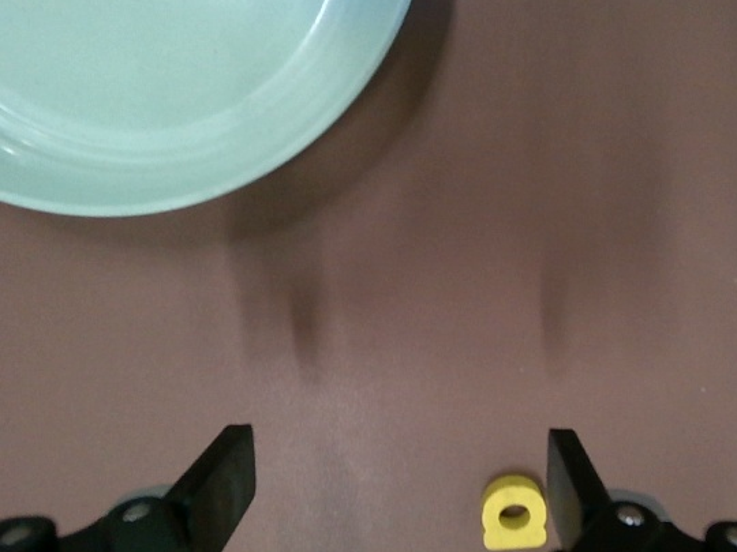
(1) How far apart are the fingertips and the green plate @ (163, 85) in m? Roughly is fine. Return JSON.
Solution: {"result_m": 0.14}
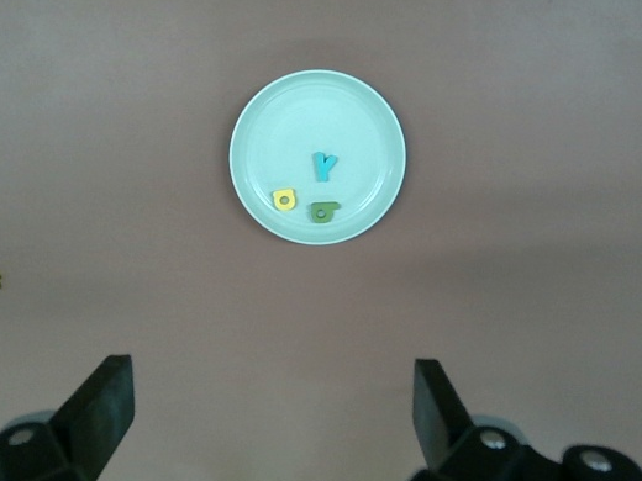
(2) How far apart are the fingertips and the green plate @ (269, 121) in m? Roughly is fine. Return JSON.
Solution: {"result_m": 0.41}
